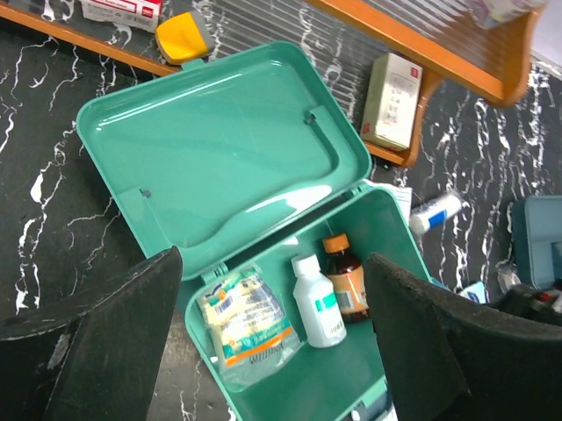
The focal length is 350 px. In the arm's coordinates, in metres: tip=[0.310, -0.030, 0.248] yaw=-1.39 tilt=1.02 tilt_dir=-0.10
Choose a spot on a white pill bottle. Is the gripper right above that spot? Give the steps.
White pill bottle: at (434, 212)
Going straight down, the gripper lands at: (204, 250)
Offset right in the picture ≈ 0.329 m
Offset up in the picture ≈ 0.048 m
Picture right, in the arm's axes = (cos(yaw), sin(yaw)) = (cos(-1.39), sin(-1.39)) = (0.180, -0.984)
Picture up, in the arm's axes = (-sin(yaw), cos(yaw)) = (0.984, 0.180)
Move = offset right × picture right + offset up × picture up = 0.329 × (0.180, -0.984) + 0.048 × (0.984, 0.180) = (0.106, -0.315) m
New position = tip + move = (0.310, -0.030) + (0.106, -0.315) = (0.416, -0.345) m
Length of the move = √(0.106² + (-0.315)²) = 0.332 m
Lined up (within 0.02 m)? 0.332 ≥ 0.02, so no
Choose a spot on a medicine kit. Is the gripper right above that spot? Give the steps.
Medicine kit: at (231, 160)
Going straight down, the gripper lands at: (204, 250)
Offset right in the picture ≈ 0.028 m
Offset up in the picture ≈ 0.079 m
Picture right, in the arm's axes = (cos(yaw), sin(yaw)) = (cos(-1.39), sin(-1.39)) = (0.180, -0.984)
Picture up, in the arm's axes = (-sin(yaw), cos(yaw)) = (0.984, 0.180)
Move = offset right × picture right + offset up × picture up = 0.028 × (0.180, -0.984) + 0.079 × (0.984, 0.180) = (0.083, -0.013) m
New position = tip + move = (0.310, -0.030) + (0.083, -0.013) = (0.393, -0.043) m
Length of the move = √(0.083² + (-0.013)²) = 0.084 m
Lined up (within 0.02 m)? 0.084 ≥ 0.02, so no
